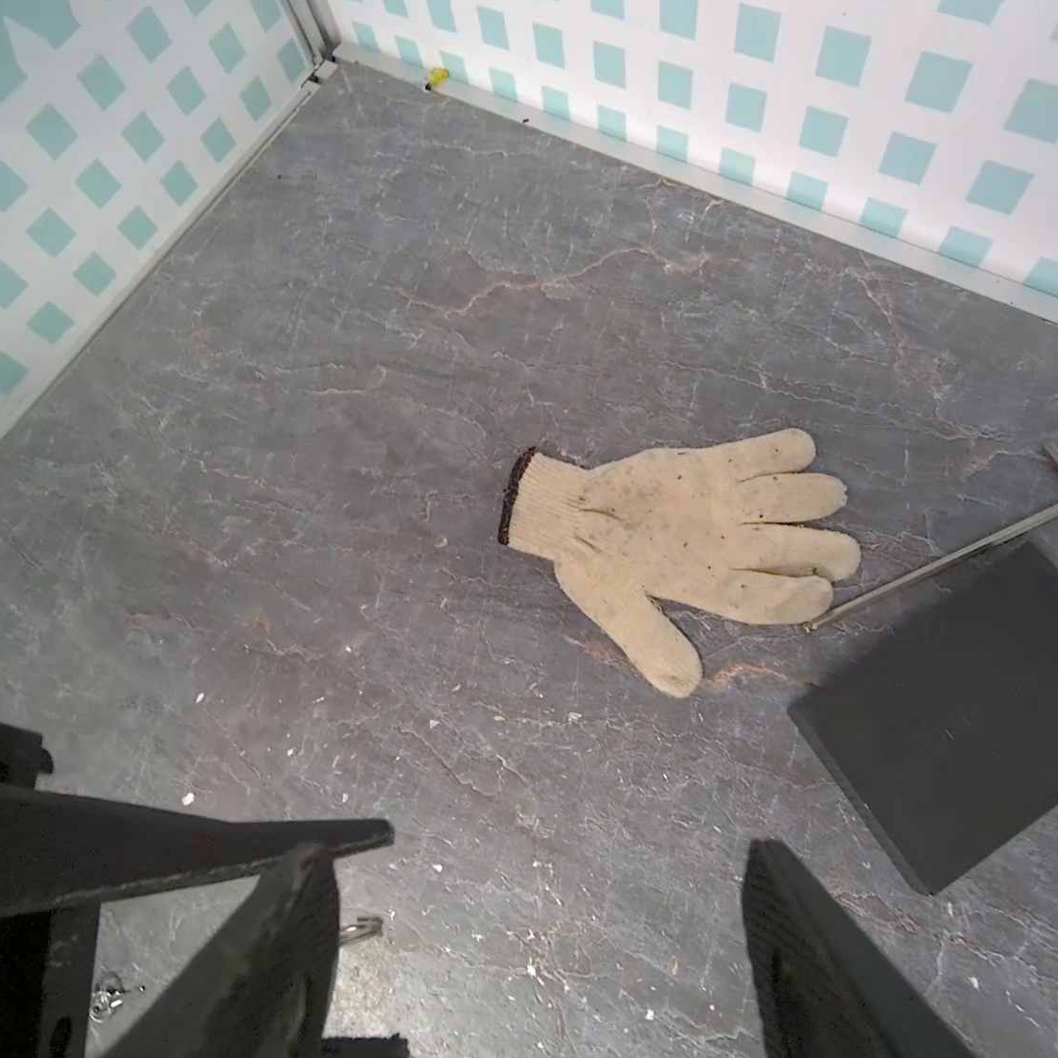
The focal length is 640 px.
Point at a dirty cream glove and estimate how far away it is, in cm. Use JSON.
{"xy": [678, 535], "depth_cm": 40.6}
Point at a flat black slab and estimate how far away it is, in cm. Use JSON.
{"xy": [992, 711], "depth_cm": 32.6}
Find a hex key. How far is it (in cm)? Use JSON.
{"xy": [952, 558], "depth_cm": 37.4}
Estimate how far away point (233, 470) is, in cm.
49.1
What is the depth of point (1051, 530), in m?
0.375
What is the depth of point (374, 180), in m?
0.573
